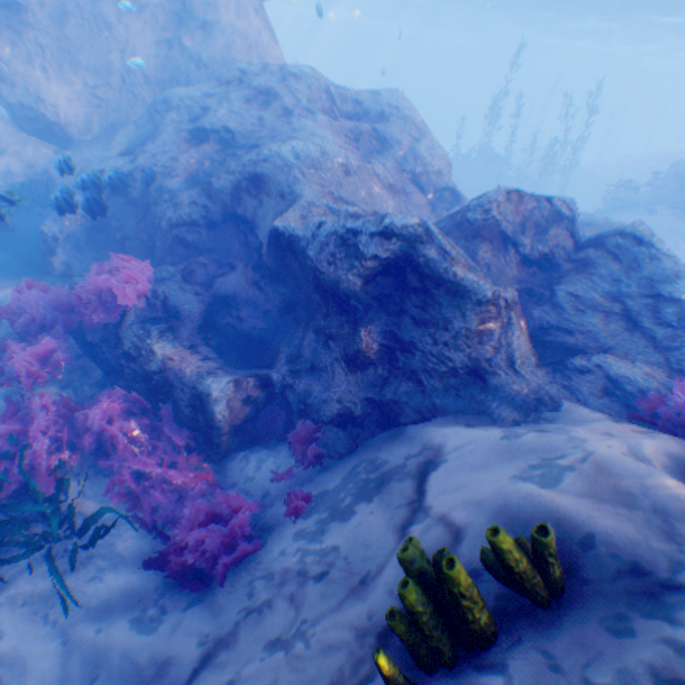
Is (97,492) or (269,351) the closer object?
(97,492)

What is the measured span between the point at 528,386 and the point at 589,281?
2778mm

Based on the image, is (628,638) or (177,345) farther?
(177,345)

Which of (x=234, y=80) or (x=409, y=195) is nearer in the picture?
(x=409, y=195)

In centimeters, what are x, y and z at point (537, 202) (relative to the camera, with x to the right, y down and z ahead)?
(320, -230, 822)

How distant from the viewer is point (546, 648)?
273 centimetres

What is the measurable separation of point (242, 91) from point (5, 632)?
38.7 feet

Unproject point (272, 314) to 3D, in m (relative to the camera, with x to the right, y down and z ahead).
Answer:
(-1.17, -0.47, 8.35)

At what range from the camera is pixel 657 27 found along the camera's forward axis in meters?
38.7

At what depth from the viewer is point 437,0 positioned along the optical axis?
42.8m

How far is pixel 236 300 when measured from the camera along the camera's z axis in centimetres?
866

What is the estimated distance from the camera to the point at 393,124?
1296cm

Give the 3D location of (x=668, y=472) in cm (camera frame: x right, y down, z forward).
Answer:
(269, 107, 410)

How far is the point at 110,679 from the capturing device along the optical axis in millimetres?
4633

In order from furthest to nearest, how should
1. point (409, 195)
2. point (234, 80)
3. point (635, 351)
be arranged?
point (234, 80) → point (409, 195) → point (635, 351)

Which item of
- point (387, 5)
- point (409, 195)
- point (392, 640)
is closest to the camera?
point (392, 640)

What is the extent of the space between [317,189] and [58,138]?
34.2 feet

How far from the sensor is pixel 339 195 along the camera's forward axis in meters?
8.85

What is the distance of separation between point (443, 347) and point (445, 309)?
49 centimetres

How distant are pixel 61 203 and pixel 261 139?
4.26 m

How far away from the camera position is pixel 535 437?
4.42 metres

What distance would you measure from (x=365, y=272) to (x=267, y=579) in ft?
12.3

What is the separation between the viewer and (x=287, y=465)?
22.4 ft
